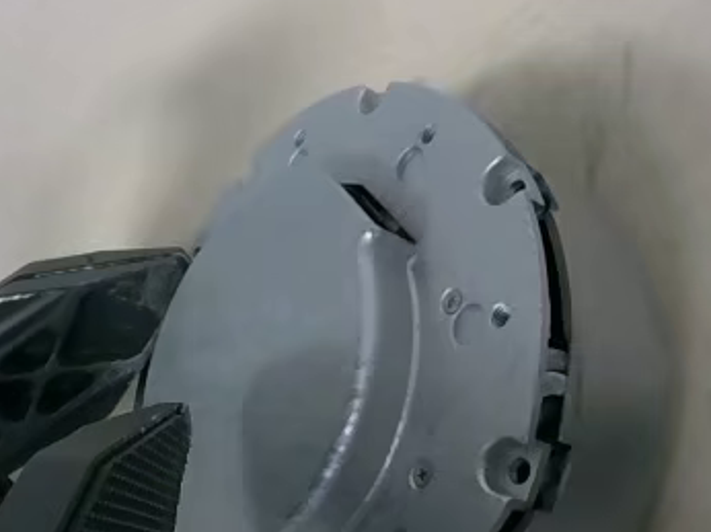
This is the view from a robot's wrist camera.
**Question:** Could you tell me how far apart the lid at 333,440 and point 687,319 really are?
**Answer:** 5.1 cm

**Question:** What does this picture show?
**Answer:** A round grey metal part with screws, holes and a curved raised ridge is seen against a pale surface, with black gripper fingers at its left side.

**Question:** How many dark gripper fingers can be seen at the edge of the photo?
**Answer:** Two

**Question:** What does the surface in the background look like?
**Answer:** Plain, pale beige or off-white

